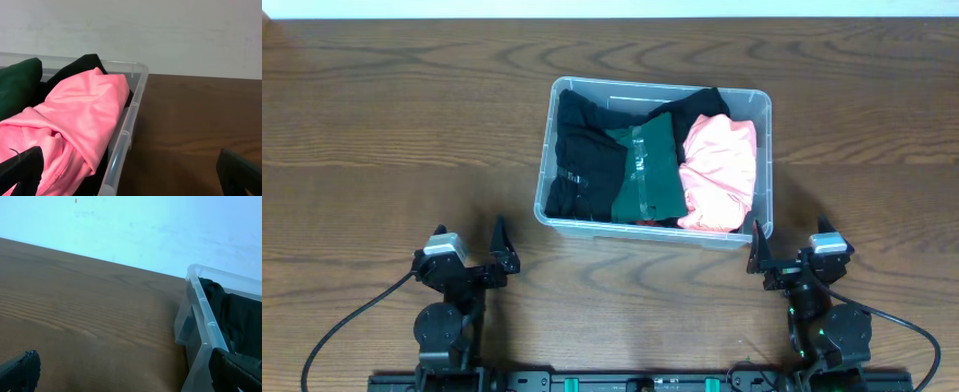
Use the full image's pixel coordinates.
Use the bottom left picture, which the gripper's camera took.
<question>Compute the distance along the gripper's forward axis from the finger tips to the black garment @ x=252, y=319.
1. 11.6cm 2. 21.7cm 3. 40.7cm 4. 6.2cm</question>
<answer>1</answer>
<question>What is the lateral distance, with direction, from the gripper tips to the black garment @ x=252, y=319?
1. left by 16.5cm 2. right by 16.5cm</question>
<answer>2</answer>
